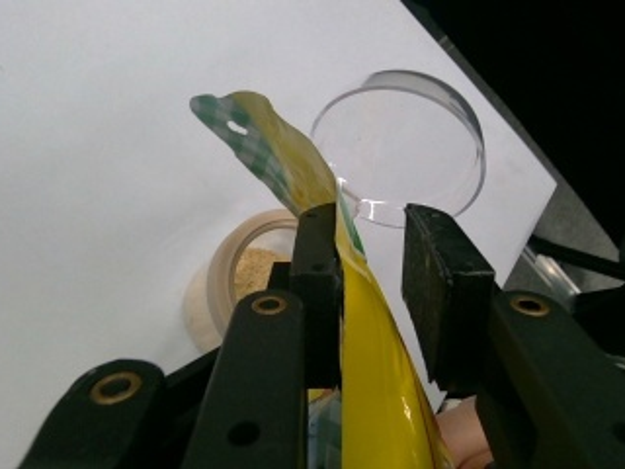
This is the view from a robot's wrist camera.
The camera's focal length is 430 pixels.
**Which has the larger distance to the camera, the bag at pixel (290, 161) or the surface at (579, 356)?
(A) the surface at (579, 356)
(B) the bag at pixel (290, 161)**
(B)

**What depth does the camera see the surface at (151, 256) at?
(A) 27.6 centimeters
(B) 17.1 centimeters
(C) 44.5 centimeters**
(A)

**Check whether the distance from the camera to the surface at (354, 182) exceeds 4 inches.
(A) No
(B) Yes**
(B)

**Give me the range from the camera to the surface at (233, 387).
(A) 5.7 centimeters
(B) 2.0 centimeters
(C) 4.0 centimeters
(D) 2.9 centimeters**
(A)

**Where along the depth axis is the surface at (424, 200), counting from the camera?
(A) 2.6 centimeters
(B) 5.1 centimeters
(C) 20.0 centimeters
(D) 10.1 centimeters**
(C)

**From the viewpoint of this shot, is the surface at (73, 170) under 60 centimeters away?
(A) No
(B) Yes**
(B)

